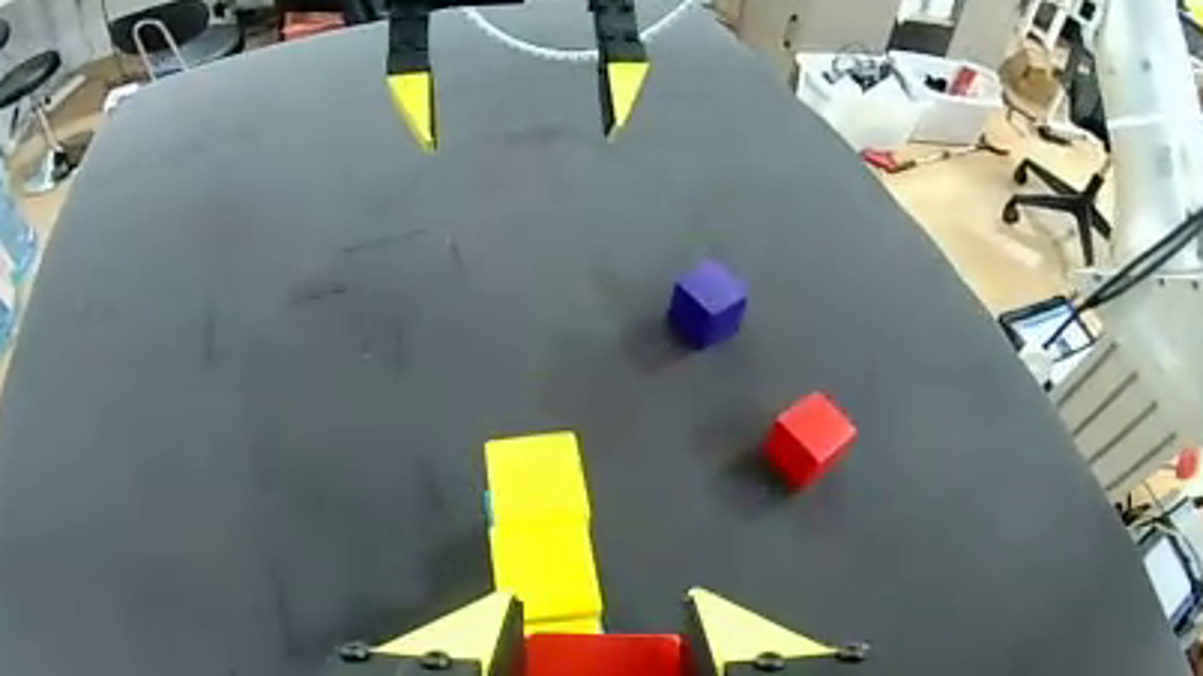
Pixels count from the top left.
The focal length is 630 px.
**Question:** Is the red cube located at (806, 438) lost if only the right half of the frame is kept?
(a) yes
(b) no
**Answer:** b

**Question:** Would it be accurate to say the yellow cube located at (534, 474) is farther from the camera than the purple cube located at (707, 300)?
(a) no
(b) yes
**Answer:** a

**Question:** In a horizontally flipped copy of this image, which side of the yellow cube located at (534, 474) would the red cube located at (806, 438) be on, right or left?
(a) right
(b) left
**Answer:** b

